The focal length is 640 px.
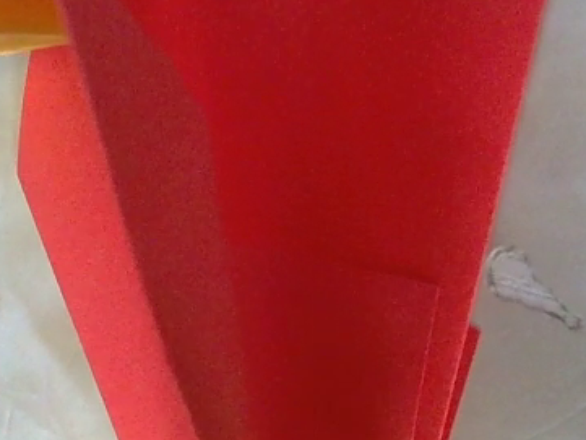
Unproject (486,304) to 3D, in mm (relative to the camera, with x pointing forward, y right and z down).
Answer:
(82, 24, 11)

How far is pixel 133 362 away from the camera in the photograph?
113 mm

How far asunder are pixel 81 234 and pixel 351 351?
0.191 feet

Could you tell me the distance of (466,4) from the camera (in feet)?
0.271

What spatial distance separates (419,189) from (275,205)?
22 millimetres

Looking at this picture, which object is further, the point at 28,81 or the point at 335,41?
the point at 28,81

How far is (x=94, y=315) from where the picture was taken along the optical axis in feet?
0.387

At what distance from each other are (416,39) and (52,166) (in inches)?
2.92

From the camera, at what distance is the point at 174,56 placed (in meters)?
0.105

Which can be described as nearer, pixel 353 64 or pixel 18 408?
pixel 353 64

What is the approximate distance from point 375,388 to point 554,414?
0.023 metres

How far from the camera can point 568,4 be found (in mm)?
78

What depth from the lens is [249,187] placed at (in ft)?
0.324

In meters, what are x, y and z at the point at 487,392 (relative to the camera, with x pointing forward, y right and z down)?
(0.081, 0.025, 0.022)

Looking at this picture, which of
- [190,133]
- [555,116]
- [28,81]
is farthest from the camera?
[28,81]

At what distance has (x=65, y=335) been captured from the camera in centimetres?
12.2

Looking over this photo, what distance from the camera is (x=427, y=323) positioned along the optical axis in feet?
0.280

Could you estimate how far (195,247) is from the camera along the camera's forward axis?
10.6 centimetres

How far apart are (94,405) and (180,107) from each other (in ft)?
0.190

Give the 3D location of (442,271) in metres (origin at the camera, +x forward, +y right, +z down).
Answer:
(0.084, 0.019, 0.007)

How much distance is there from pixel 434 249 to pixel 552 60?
0.027 meters

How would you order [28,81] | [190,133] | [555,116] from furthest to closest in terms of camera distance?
1. [28,81]
2. [190,133]
3. [555,116]

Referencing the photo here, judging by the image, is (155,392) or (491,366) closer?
(491,366)
